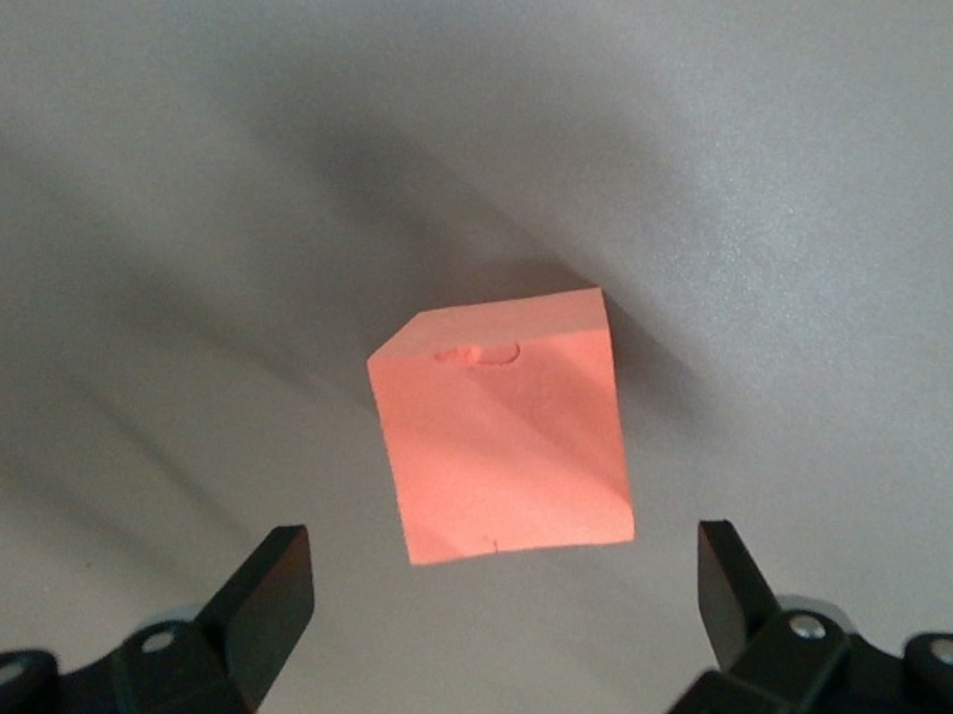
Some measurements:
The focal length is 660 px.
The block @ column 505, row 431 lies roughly 28 mm from the fingertips.
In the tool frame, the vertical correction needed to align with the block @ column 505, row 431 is 28 mm up.
